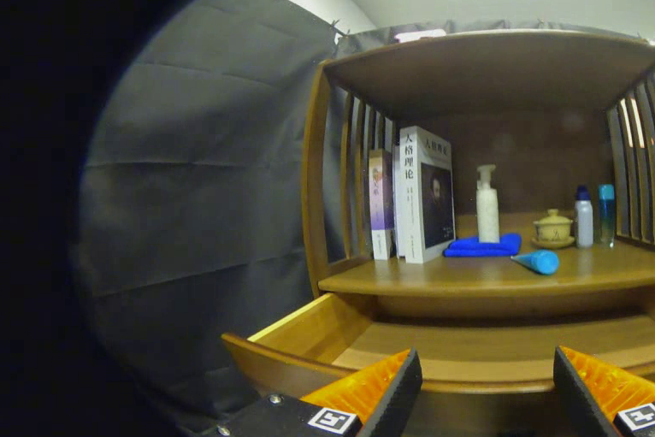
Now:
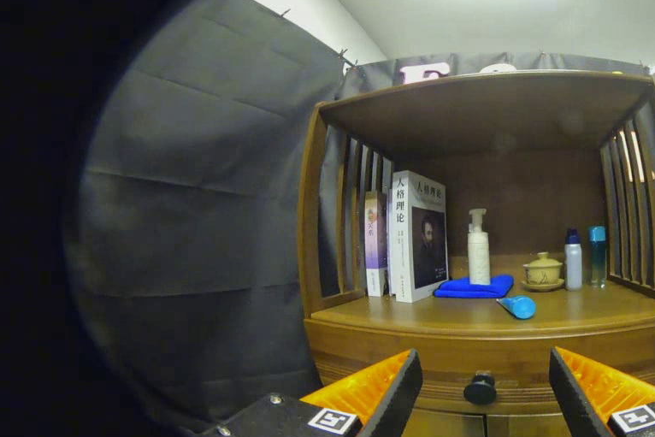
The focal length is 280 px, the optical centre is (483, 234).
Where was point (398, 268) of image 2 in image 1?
[408, 228]
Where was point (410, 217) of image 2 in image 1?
[419, 173]
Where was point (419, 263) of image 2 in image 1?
[428, 222]
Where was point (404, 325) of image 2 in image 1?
[414, 286]
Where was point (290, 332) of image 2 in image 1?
[291, 307]
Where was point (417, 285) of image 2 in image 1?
[427, 244]
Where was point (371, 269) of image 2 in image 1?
[377, 231]
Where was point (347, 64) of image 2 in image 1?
[339, 34]
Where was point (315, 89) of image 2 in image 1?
[307, 58]
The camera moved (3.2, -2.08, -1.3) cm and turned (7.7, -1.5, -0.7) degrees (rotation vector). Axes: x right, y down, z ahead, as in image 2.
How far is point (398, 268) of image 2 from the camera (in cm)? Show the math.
In image 1: (408, 228)
Lens distortion: too large to triangulate
Depth by eye ≈ 48.4 cm
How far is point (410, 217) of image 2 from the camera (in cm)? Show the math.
In image 1: (419, 173)
Lens distortion: too large to triangulate
Depth by eye ≈ 48.9 cm
